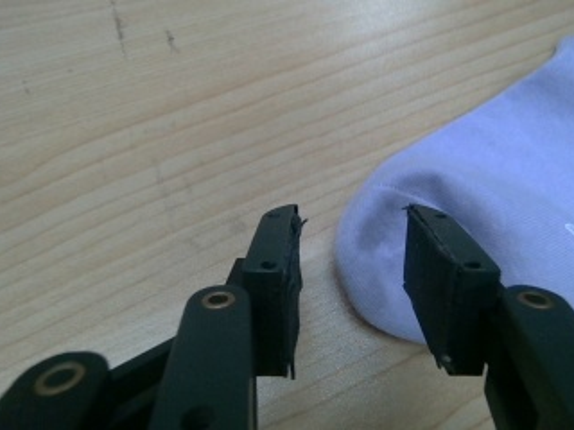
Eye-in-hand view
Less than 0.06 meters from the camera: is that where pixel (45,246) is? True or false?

False

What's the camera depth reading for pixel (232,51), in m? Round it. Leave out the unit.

0.18

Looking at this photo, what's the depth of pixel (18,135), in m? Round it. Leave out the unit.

0.16

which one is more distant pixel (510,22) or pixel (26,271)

pixel (510,22)

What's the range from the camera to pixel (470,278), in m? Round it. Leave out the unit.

0.07

